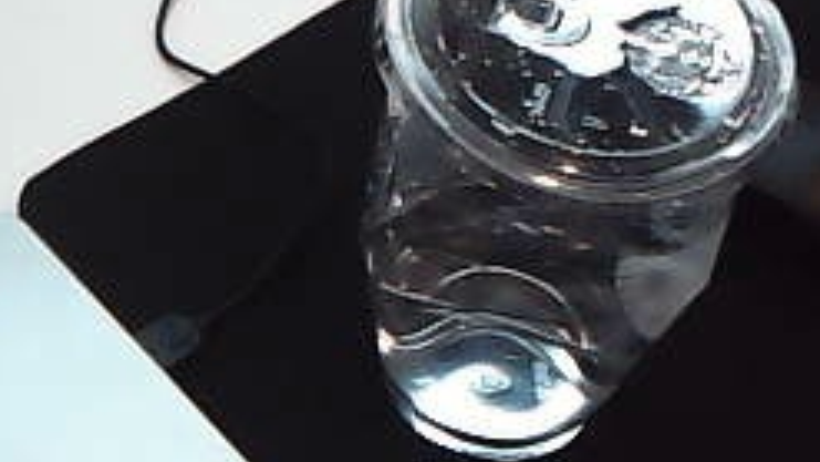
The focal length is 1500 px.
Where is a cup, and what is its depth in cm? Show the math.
Position in the image: (585, 71)
Opposite edges: (373, 171), (731, 198)
Apparent size = sqrt((731 - 373)^2 + (198 - 171)^2) = 359 px
Real size: about 8.6 cm
Distance = focal length * real size / apparent size = 1500 * 8.6 / 359 = 35.9 cm
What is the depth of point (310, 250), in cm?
47.7
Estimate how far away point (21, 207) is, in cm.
48.0
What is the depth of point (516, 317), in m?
0.382
